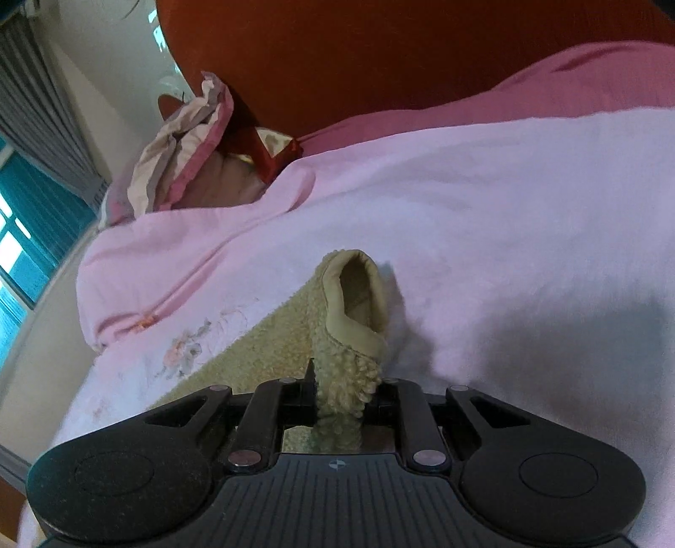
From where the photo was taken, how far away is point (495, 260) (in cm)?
16.9

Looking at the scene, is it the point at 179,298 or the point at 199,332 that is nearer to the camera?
the point at 199,332

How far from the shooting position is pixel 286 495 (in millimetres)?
48

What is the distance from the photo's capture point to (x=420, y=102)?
38.0cm

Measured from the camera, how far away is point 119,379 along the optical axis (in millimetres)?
433

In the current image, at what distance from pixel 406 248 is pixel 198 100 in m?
0.600

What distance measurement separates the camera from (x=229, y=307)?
0.349 m

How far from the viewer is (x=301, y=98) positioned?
491 millimetres

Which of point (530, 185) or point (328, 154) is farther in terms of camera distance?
point (328, 154)

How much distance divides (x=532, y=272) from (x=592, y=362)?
62mm

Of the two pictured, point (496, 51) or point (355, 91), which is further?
point (355, 91)

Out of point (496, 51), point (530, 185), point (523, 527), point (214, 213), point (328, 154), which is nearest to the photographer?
point (523, 527)

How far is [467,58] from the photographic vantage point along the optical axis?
10.94 inches

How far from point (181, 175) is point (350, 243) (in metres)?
0.422

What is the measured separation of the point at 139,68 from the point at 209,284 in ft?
3.043

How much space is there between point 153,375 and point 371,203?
35.6 cm

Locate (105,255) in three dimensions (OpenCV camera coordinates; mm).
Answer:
(-438, -76, 474)

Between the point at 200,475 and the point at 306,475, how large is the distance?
21mm

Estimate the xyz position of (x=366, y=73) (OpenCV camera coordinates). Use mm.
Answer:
(41, -324, 378)

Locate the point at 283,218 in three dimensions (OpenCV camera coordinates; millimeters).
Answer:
(-73, -104, 411)

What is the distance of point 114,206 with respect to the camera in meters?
0.487

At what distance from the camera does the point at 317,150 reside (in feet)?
1.782

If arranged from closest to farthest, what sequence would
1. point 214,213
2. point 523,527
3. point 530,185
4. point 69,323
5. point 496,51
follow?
point 523,527 < point 530,185 < point 496,51 < point 214,213 < point 69,323
